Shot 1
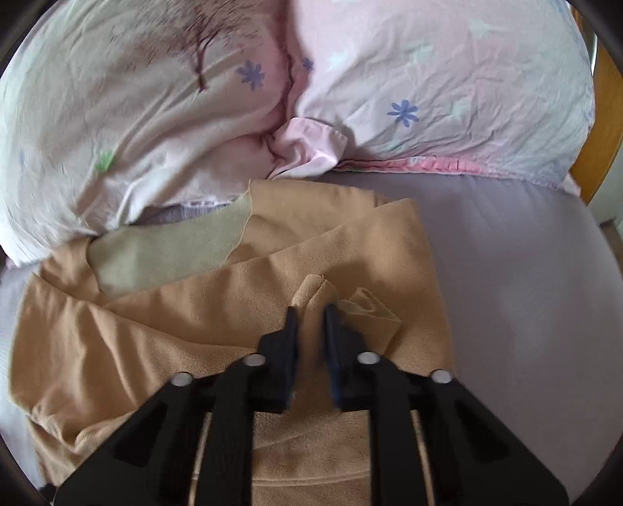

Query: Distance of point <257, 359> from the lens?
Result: 7.9 centimetres
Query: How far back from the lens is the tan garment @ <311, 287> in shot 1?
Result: 12.8 centimetres
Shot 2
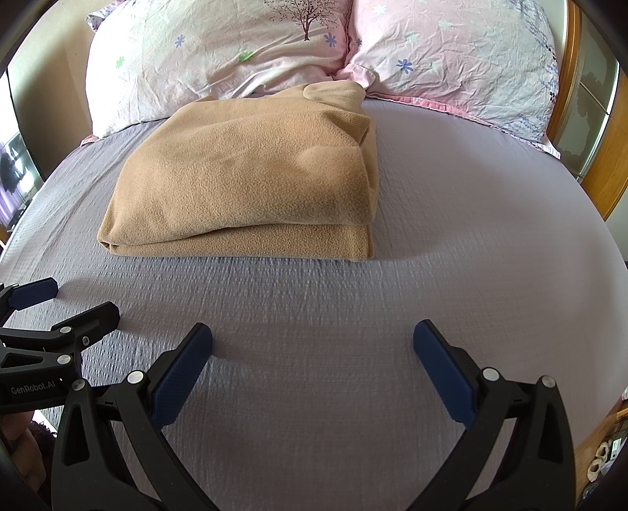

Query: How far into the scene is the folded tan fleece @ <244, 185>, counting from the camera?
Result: 12.1 centimetres
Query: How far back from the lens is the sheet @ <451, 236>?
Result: 16.4 centimetres
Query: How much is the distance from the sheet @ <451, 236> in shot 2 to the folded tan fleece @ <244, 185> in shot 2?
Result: 15.1 centimetres
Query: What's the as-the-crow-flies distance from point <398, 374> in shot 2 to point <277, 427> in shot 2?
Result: 6.7 centimetres
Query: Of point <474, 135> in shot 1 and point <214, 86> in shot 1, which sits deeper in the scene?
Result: Point <474, 135> in shot 1
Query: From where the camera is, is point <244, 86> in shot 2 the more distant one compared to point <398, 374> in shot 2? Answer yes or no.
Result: Yes
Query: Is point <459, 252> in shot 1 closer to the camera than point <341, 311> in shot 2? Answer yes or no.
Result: No
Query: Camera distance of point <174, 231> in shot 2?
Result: 12.8 centimetres
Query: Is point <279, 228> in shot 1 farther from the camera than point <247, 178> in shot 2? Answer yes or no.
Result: Yes
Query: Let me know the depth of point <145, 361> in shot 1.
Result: 11.6 centimetres
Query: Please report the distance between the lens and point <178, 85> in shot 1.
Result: 11.8 centimetres
